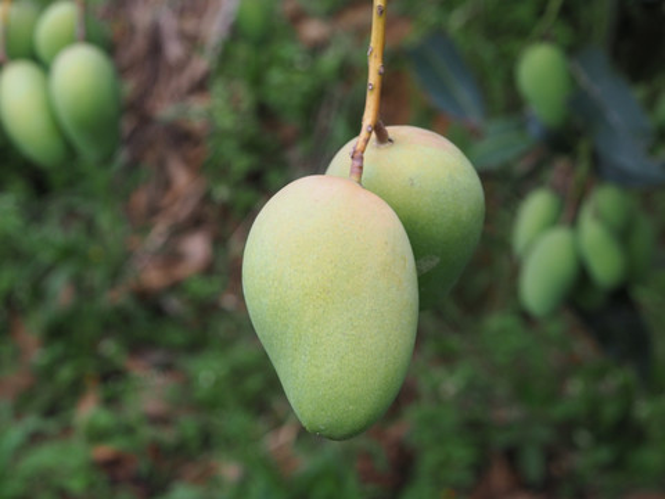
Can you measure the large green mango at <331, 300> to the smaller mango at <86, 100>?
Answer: 43.5 cm
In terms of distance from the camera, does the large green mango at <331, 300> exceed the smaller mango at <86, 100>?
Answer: Nope
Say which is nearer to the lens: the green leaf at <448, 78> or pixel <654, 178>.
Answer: Pixel <654, 178>
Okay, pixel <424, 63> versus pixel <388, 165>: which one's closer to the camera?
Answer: Pixel <388, 165>
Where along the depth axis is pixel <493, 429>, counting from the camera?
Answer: 192.8 cm
